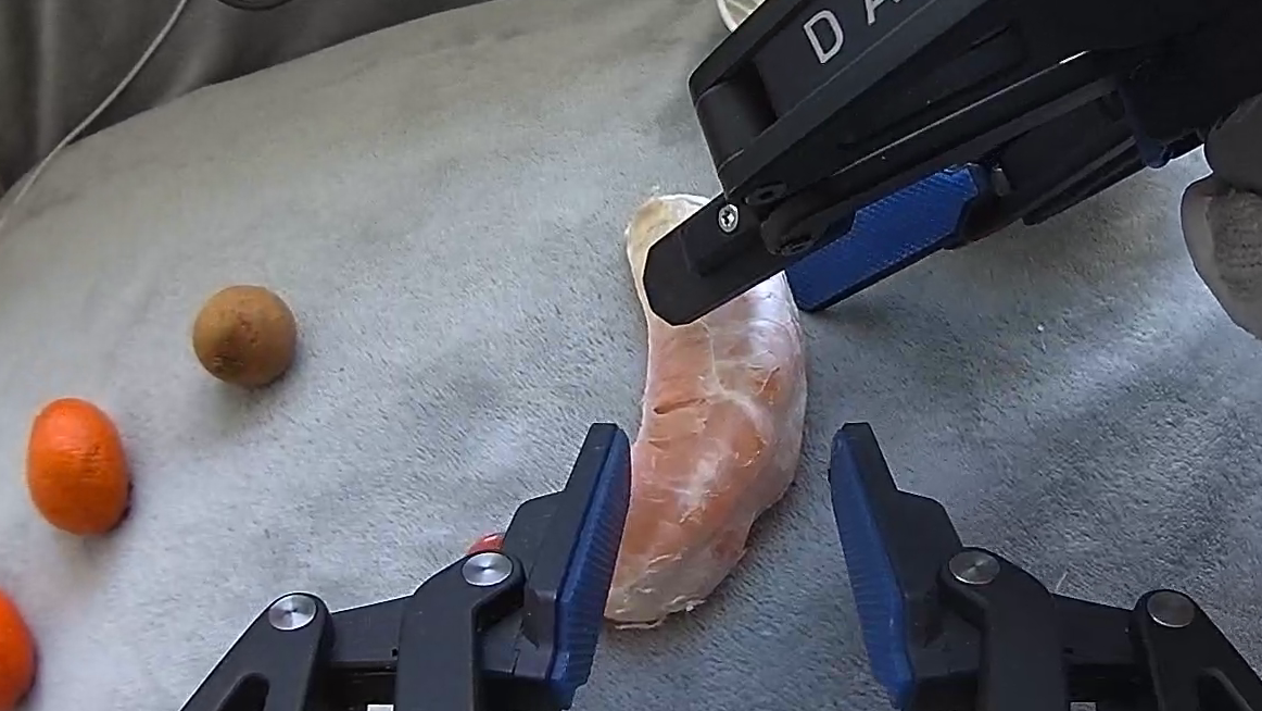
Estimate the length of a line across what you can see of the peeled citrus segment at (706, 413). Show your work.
Real span ≈ 3.7 cm
Endpoints: (640, 410), (805, 419)
Span in the image = √((805 - 640)² + (419 - 410)²) = 165 px
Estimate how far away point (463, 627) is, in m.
0.066
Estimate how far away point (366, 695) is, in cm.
6.2
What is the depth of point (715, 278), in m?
0.129
